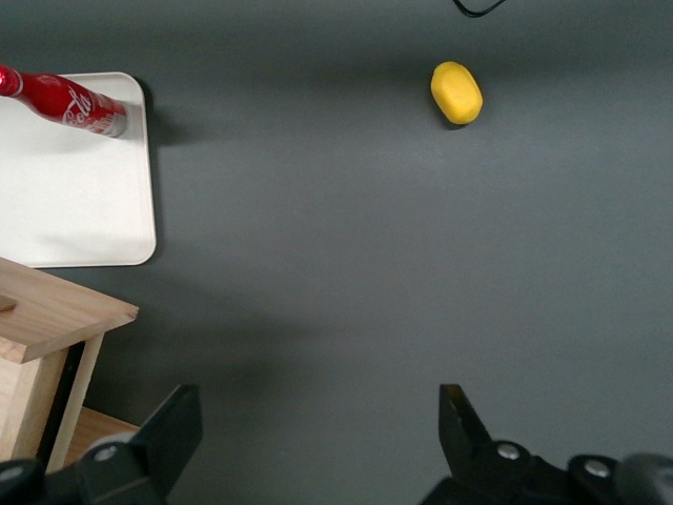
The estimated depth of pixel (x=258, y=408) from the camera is 61 centimetres.
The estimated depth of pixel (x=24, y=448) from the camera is 31 centimetres.
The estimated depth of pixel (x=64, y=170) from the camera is 58 centimetres.
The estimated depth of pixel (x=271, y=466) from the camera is 62 centimetres.
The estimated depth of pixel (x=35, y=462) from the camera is 9 centimetres.
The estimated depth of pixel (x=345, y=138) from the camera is 56 centimetres.
